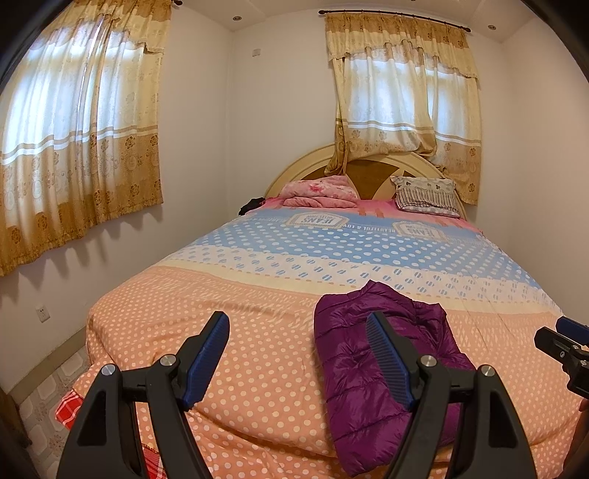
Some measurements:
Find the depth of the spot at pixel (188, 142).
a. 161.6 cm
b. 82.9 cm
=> a
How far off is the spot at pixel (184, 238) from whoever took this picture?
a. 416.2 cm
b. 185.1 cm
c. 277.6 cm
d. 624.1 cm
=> b
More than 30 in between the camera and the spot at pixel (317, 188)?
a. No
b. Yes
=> b
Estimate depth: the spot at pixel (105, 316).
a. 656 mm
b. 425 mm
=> b
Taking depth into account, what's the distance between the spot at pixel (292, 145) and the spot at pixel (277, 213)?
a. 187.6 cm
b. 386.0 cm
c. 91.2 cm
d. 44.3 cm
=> c
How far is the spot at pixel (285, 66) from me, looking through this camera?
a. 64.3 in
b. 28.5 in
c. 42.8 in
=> a
